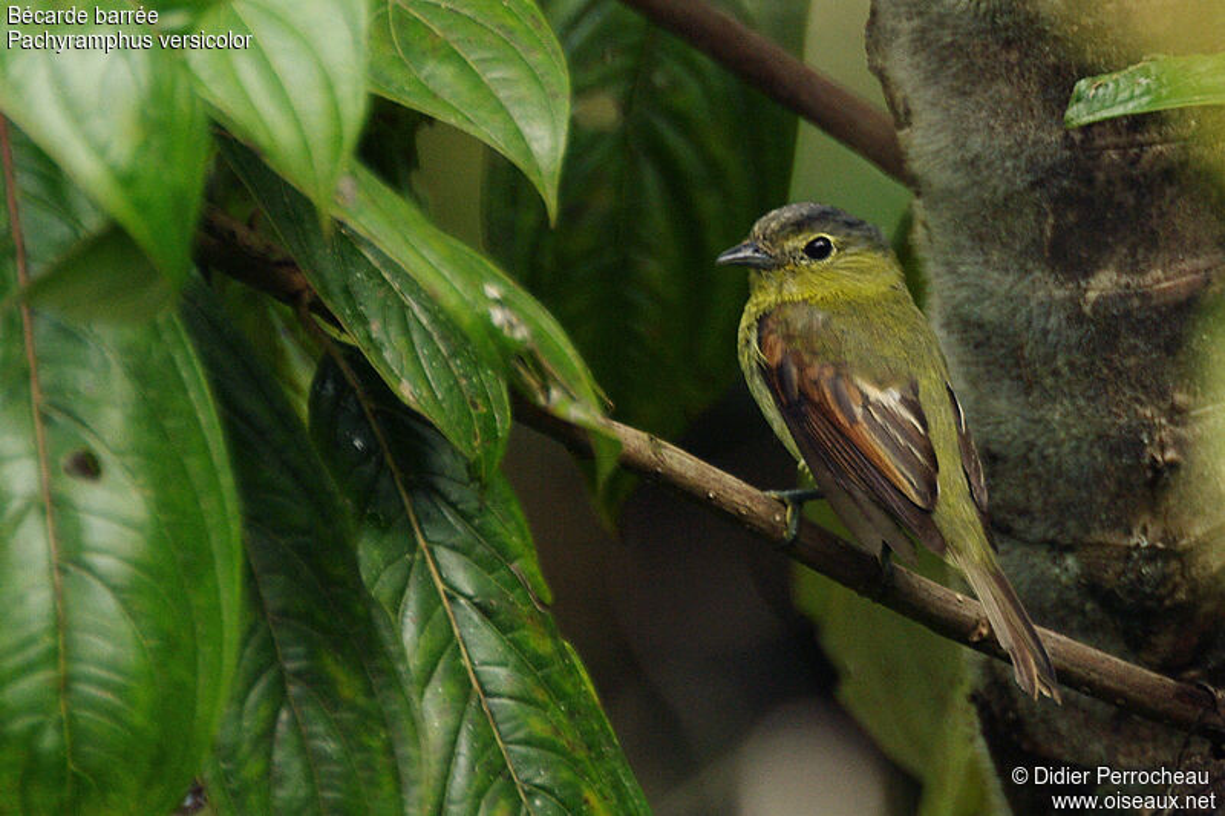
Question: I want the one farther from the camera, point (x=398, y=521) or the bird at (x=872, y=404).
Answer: bird at (x=872, y=404)

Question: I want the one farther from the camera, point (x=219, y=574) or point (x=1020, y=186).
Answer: point (x=1020, y=186)

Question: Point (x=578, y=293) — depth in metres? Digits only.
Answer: 0.494

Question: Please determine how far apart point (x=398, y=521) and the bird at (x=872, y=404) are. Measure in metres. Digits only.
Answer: 0.141

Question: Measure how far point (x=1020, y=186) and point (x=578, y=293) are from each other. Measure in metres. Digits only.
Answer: 0.125

